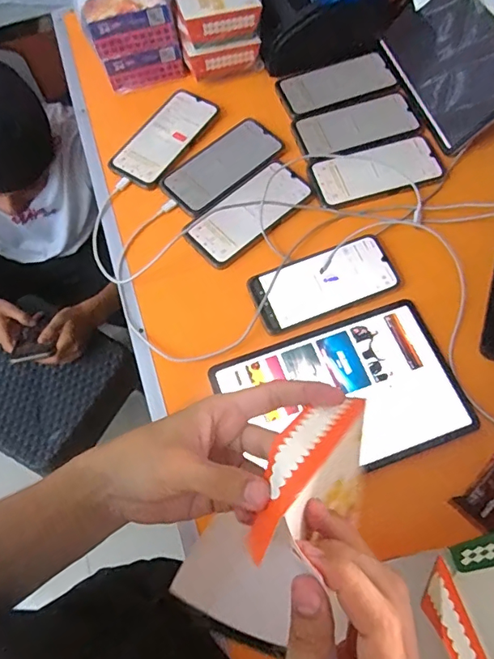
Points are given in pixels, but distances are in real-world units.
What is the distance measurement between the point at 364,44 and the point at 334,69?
0.057 meters

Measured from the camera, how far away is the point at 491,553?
35.7 cm

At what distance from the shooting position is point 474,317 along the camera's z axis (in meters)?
0.553

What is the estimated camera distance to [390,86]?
0.696 m

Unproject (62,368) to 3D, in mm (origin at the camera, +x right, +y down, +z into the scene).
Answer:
(-360, 77, 949)

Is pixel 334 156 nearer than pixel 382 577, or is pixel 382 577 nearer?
pixel 382 577

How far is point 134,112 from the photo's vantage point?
29.04 inches

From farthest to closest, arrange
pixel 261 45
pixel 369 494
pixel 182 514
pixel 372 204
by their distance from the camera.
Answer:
1. pixel 261 45
2. pixel 372 204
3. pixel 369 494
4. pixel 182 514

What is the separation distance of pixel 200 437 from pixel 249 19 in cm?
61.1

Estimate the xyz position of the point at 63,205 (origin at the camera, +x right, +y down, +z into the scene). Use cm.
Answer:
(-41.4, -28.0, 109.5)

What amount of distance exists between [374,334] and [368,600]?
370 mm

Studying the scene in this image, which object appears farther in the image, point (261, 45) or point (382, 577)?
point (261, 45)

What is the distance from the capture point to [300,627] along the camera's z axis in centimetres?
22.1

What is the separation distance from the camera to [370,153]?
2.132 feet

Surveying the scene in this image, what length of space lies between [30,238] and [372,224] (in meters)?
0.877

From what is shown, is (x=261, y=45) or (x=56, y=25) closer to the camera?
(x=261, y=45)

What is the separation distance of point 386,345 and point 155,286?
0.281 m

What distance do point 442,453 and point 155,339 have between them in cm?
33.9

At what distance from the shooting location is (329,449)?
0.278 m

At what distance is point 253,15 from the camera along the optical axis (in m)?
0.661

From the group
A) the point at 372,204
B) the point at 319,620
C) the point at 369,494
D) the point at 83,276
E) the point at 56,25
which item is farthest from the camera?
the point at 83,276

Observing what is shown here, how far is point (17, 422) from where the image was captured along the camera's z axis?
916 millimetres

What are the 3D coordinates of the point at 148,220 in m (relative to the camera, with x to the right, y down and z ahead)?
(-0.129, -0.143, 0.638)
